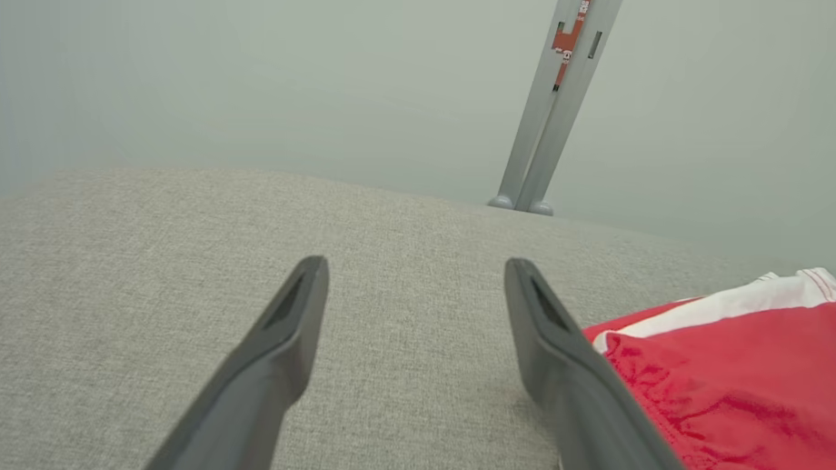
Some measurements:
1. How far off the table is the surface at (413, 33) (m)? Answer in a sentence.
Relative to the table, the height of the surface at (413, 33) is 0.082 m.
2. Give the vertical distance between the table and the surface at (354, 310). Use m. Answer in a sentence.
Relative to the table, the height of the surface at (354, 310) is 0.000 m.
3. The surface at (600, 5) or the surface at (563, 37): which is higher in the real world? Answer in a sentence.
Of the surface at (600, 5) and the surface at (563, 37), the surface at (600, 5) is higher.
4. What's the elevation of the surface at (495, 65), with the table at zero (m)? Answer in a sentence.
The surface at (495, 65) is 0.057 m above the table.
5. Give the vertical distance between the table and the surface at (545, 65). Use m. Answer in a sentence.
Measured up from the table, the surface at (545, 65) is at 0.067 m.
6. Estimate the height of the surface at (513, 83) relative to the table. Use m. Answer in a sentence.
The surface at (513, 83) is 0.037 m above the table.
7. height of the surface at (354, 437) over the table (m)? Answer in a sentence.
The surface at (354, 437) is 0.000 m above the table.
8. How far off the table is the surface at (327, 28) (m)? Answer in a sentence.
Relative to the table, the height of the surface at (327, 28) is 0.073 m.
